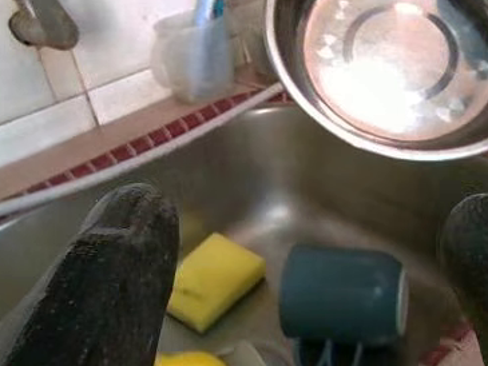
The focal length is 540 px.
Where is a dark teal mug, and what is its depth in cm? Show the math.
Pixel: (342, 294)
Edges: (279, 309), (405, 320)
Apparent size = √((405 − 279)² + (320 − 309)²) = 126 px
Physical size ≈ 9.6 cm
Depth = focal length × physical size / apparent size = 540 × 9.6 / 126 = 41.1 cm
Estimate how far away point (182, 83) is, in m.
0.52
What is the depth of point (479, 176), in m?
0.41
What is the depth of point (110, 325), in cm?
6.4
